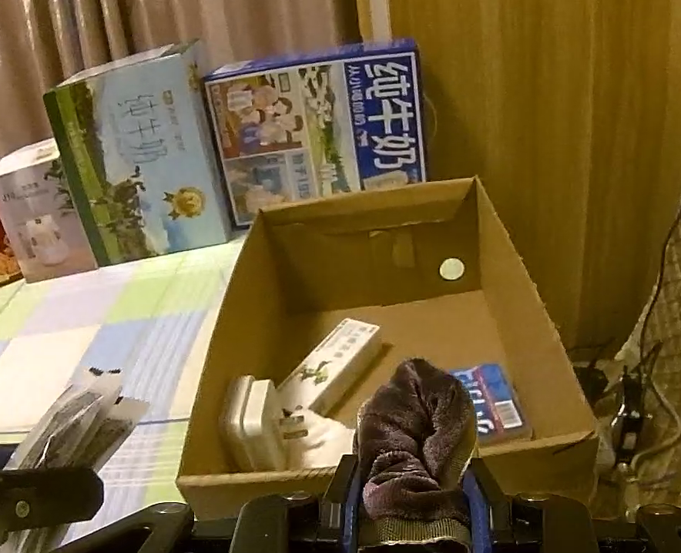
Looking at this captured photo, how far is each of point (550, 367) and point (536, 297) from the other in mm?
48

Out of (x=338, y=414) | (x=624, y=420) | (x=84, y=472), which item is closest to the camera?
(x=84, y=472)

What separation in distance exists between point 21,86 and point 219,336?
1613 millimetres

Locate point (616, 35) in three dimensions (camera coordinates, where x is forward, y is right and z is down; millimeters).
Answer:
(756, 407, -382)

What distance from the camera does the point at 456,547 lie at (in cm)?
11.0

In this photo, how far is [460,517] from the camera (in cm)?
10.9

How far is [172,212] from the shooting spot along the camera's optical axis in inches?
30.16

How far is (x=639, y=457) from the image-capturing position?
722mm

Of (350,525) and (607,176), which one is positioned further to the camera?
(607,176)

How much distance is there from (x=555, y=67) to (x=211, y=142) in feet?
1.667

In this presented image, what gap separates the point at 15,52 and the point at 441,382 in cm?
184.5

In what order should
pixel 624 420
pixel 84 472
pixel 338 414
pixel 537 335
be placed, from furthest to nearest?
1. pixel 624 420
2. pixel 338 414
3. pixel 537 335
4. pixel 84 472

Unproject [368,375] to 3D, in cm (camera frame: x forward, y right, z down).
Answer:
(51.3, 2.5, 8.9)

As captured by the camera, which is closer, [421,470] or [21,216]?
[421,470]

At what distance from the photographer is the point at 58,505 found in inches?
5.70

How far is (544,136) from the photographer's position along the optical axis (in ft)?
2.759

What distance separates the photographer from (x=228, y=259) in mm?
753

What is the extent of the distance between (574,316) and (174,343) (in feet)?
2.425

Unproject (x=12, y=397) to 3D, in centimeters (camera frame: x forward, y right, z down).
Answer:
(57.6, -38.1, 12.7)

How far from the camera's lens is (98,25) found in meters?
1.442

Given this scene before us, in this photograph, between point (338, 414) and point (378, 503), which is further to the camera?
point (338, 414)

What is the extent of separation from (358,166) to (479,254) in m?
0.256

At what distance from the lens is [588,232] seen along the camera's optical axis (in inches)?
36.60
